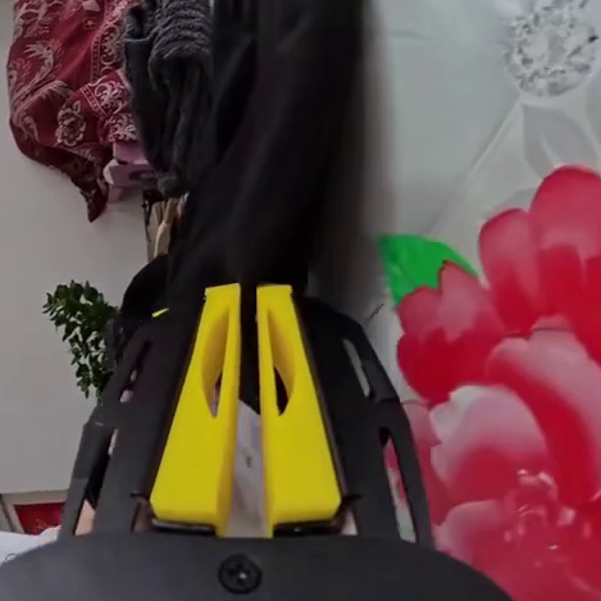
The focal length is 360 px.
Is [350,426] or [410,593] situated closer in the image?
[410,593]

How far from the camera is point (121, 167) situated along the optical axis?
1105 mm

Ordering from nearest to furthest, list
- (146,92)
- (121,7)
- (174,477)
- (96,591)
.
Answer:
1. (96,591)
2. (174,477)
3. (146,92)
4. (121,7)

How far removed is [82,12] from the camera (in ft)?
2.916

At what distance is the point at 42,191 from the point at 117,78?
2.375 ft

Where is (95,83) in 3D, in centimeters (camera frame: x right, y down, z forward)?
(-65.1, -73.3, 94.9)

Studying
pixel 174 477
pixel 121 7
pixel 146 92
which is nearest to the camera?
pixel 174 477

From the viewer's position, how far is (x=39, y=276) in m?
1.348

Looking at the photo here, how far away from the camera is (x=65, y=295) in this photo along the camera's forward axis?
1003 millimetres

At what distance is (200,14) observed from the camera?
0.458 meters

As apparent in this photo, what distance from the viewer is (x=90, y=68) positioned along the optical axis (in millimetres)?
939

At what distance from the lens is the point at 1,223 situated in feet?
4.118

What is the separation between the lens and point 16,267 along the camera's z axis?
4.261 ft

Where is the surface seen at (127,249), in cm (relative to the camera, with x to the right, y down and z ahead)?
(-77.9, -23.7, 151.0)

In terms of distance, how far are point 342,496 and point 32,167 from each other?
73.18 inches

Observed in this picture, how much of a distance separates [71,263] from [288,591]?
5.645ft

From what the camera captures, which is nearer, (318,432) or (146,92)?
(318,432)

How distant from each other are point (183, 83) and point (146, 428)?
0.548m

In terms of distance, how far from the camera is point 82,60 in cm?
92.1

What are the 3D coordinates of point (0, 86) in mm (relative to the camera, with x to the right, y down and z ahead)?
(-1400, -1068, 1170)

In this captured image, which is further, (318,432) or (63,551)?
(318,432)

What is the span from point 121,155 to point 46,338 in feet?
3.059

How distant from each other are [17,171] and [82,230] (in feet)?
1.465
